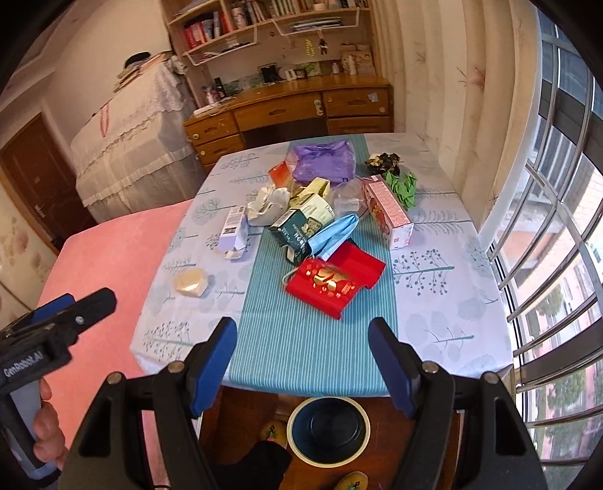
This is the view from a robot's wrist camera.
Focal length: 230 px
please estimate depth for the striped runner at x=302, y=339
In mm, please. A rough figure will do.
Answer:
Roughly 302 mm from the viewpoint.
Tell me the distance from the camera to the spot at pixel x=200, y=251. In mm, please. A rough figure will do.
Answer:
The depth is 446 mm.
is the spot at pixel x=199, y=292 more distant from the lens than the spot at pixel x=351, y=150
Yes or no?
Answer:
no
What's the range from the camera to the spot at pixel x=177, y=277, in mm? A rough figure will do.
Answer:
Maybe 386 mm.
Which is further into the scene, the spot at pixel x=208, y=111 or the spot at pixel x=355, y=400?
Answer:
The spot at pixel x=208, y=111 is further.
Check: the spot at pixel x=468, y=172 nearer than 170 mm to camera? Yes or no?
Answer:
no
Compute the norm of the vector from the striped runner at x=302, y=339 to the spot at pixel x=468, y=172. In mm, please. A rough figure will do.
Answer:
I'd say 445 mm.
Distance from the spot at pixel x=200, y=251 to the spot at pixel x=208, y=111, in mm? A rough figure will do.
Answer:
About 1124 mm apart.
